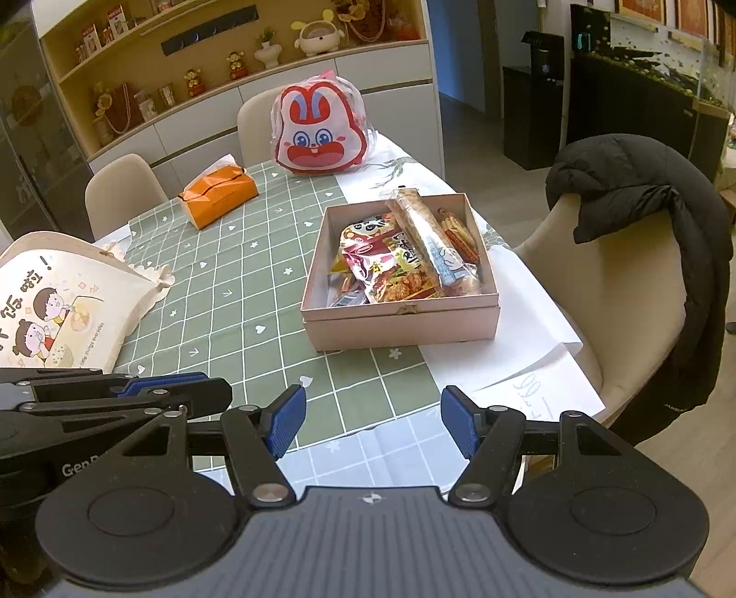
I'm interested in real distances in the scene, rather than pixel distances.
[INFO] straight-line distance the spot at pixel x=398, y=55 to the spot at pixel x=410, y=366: 1.447 metres
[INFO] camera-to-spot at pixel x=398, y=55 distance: 1.198 metres
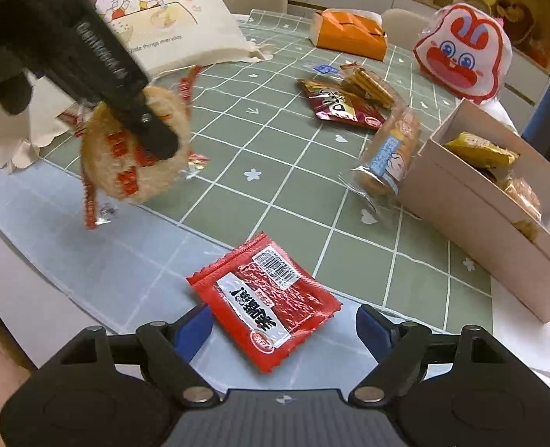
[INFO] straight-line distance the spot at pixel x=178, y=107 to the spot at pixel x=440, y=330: 0.230 metres
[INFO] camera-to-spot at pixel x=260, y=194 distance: 0.229 metres
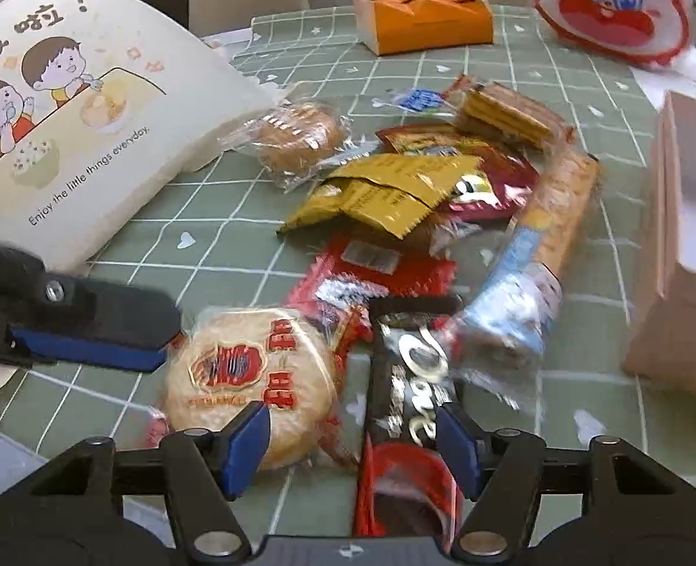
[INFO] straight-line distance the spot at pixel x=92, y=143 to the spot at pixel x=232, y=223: 0.133 metres
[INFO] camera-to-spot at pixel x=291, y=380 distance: 0.185 metres
